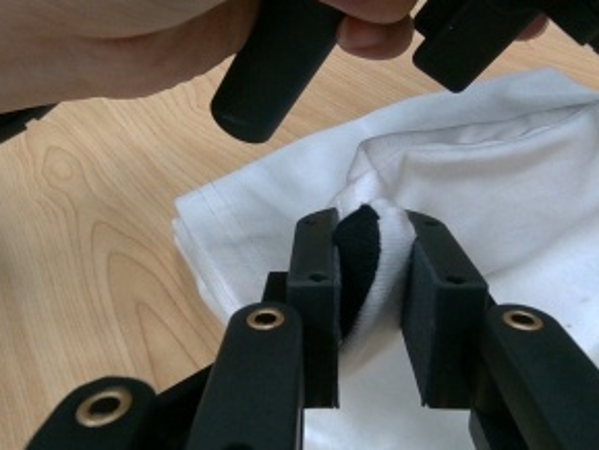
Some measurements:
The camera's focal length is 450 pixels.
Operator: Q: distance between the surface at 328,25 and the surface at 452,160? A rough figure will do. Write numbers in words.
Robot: two inches
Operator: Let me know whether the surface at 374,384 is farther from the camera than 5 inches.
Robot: yes
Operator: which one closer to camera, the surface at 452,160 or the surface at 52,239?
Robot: the surface at 452,160
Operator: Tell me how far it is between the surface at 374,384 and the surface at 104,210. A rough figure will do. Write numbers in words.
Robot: seven inches
